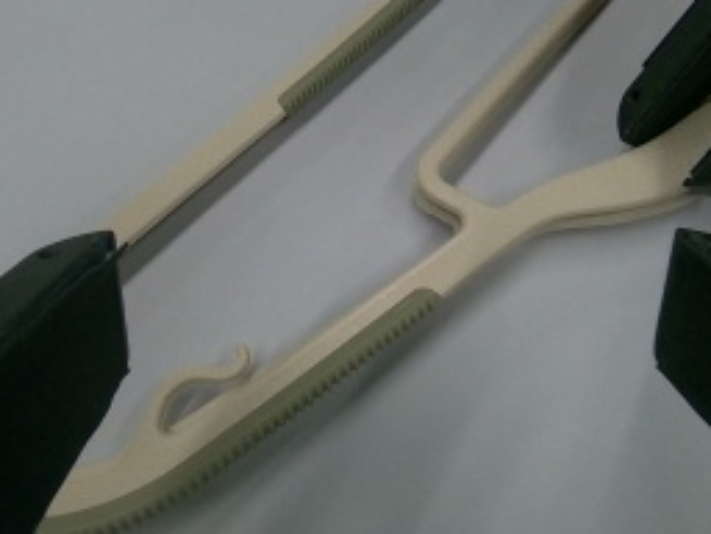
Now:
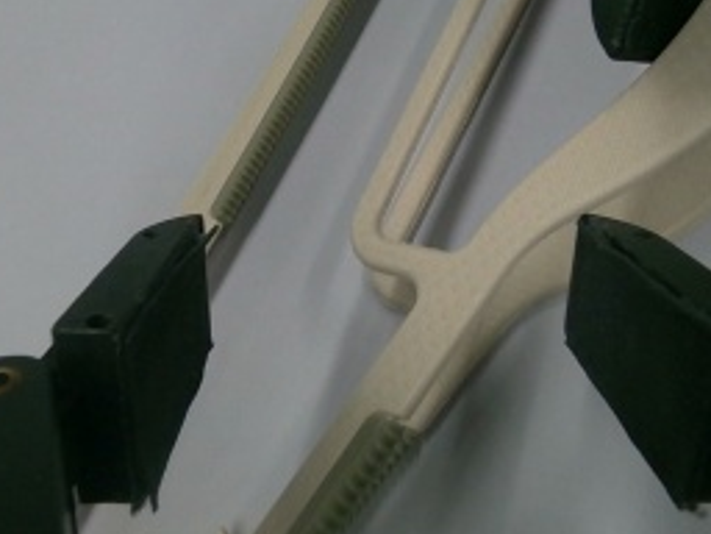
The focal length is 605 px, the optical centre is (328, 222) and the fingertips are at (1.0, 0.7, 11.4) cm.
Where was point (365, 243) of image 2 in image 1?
[428, 181]
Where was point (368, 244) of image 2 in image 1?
[431, 182]
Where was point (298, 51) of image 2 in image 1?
out of view
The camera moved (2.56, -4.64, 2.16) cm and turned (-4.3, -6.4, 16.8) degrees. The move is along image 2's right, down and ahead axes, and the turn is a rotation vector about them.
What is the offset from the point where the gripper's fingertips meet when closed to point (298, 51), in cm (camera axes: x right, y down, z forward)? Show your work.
In image 1: out of view, so can't triangulate
Depth by eye ≈ 17.9 cm
Right of the camera = (x - centre x) · depth / focal length = (298 - 328) · 17.9 / 605 = -0.9 cm
Down from the camera = (y - centre y) · depth / focal length = (51 - 222) · 17.9 / 605 = -5.1 cm
Offset = (right, down, depth) - fingertips = (-0.9, -5.1, 17.9) - (1.0, 0.7, 11.4) = (-1.9, -5.8, 6.5) cm
Is that point where the fingertips would close? no
